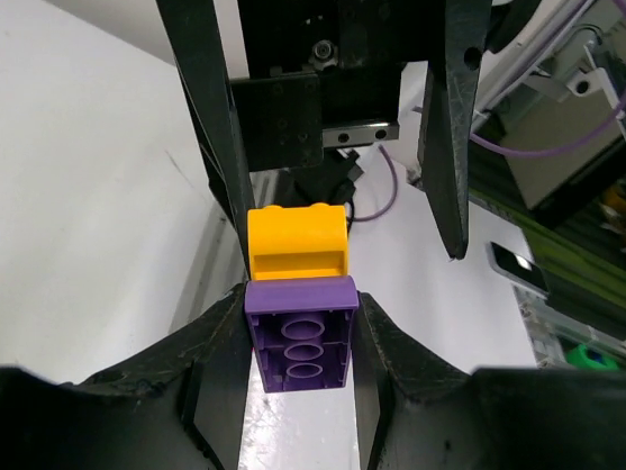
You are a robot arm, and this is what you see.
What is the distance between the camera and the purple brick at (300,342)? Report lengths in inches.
roughly 5.6 in
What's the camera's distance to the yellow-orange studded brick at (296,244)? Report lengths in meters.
roughly 0.140 m
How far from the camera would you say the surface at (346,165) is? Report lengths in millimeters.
roughly 519 mm
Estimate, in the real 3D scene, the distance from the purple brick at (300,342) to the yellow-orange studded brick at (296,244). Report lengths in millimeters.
roughly 32 mm
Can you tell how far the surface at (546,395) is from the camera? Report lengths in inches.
roughly 1.2 in
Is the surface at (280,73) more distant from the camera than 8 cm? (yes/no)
yes
